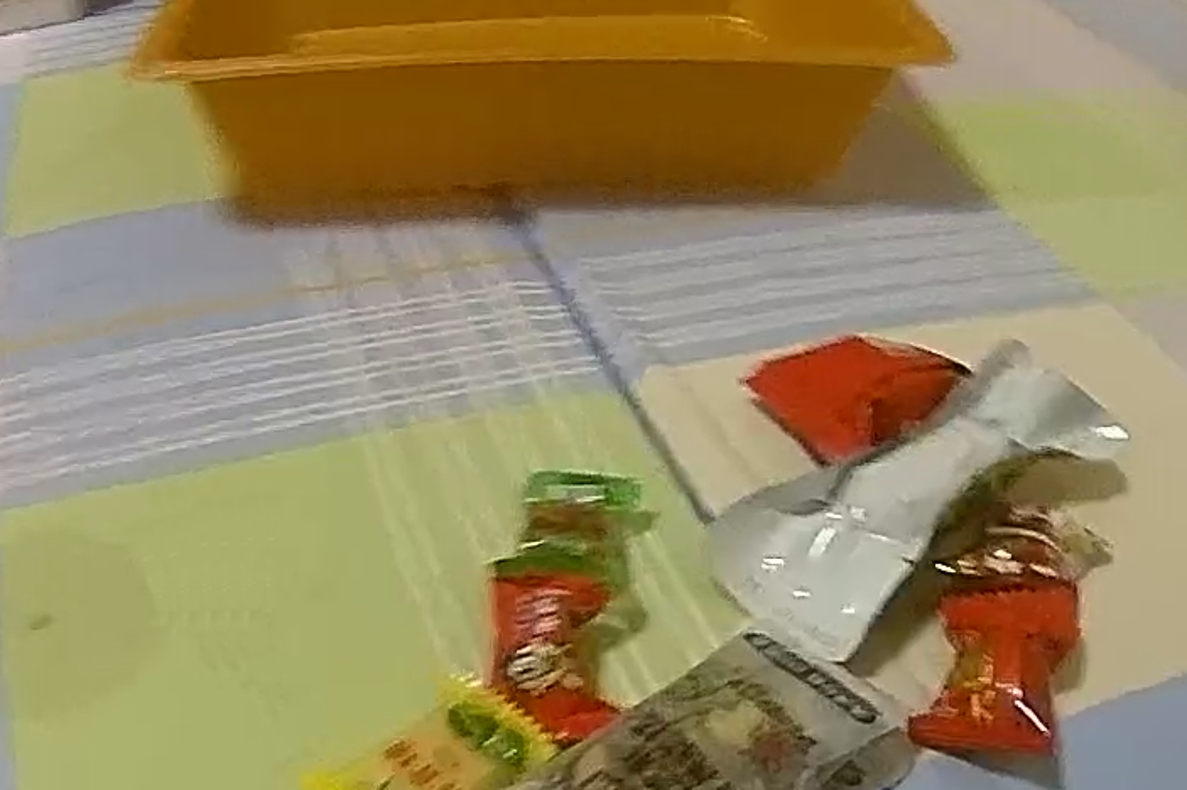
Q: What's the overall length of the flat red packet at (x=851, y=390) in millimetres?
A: 56 millimeters
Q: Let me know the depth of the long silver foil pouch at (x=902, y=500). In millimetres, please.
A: 299 millimeters
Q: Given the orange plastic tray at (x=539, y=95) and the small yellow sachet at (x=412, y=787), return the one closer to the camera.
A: the small yellow sachet
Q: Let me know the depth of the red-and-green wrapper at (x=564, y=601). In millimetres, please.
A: 277 millimeters
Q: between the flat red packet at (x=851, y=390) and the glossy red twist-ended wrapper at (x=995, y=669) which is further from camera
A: the flat red packet
